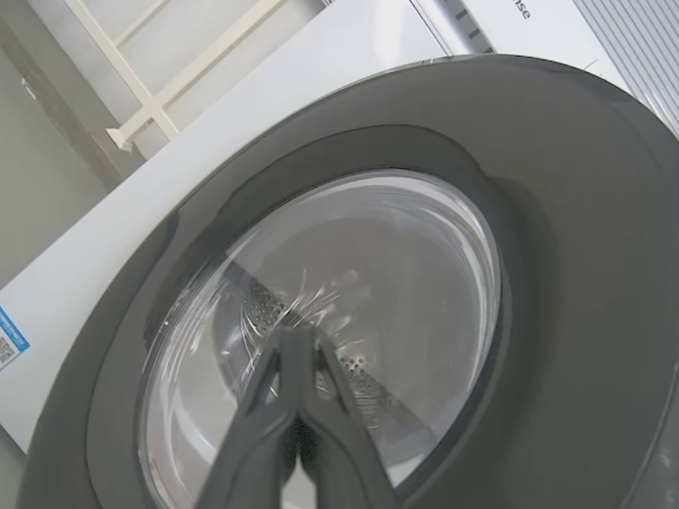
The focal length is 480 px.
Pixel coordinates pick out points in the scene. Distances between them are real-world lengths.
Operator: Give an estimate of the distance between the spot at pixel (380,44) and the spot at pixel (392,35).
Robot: 0.5 inches
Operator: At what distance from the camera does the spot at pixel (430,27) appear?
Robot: 17.8 inches
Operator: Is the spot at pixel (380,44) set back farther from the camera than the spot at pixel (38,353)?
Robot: No
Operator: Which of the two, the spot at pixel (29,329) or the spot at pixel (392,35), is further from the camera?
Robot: The spot at pixel (29,329)
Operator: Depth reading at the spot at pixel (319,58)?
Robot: 18.4 inches
